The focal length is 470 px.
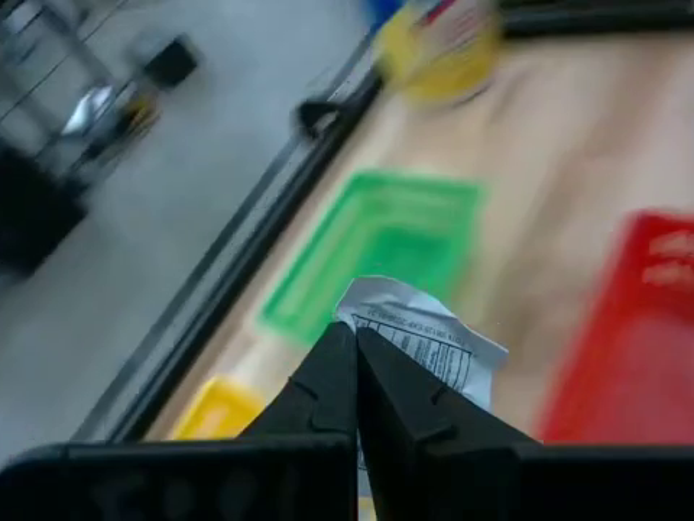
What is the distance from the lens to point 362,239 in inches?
15.78

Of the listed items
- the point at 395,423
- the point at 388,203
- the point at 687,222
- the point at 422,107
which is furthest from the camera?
the point at 422,107

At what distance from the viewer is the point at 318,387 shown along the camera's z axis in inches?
2.92

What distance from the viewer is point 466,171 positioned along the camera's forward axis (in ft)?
1.37

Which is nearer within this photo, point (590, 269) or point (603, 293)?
point (603, 293)

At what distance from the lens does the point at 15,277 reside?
1.75 meters

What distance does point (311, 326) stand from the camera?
37.3 centimetres

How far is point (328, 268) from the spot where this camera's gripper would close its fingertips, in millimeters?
269

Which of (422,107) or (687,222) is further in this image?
(422,107)

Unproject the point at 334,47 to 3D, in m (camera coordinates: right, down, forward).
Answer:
(-0.069, -1.147, 2.519)

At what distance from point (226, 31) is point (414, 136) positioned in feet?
6.56

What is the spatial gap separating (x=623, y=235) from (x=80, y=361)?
2164 mm

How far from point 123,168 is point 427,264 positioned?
1897 millimetres

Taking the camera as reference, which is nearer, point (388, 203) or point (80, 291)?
point (388, 203)

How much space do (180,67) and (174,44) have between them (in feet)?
0.33

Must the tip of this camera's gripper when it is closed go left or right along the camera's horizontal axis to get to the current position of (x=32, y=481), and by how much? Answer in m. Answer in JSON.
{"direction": "left", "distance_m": 0.027}

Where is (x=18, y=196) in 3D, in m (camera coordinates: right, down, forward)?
(-1.297, -0.255, 1.753)

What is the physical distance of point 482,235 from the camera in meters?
0.38

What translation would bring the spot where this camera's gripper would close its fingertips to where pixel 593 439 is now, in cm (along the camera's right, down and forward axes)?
(13.4, 8.0, 15.8)

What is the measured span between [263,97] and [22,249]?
128.4cm

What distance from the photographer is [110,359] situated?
201.7 cm

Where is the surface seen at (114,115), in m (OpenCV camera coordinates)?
(-1.004, -0.629, 1.957)

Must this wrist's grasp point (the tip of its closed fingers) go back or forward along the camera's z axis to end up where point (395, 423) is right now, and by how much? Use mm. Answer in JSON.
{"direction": "back", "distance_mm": 40}

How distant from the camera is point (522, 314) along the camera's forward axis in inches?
12.91

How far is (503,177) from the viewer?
40.1cm

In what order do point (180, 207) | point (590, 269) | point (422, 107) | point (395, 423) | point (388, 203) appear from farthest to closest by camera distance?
point (180, 207) > point (422, 107) > point (388, 203) > point (590, 269) > point (395, 423)

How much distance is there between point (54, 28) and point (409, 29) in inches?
76.49
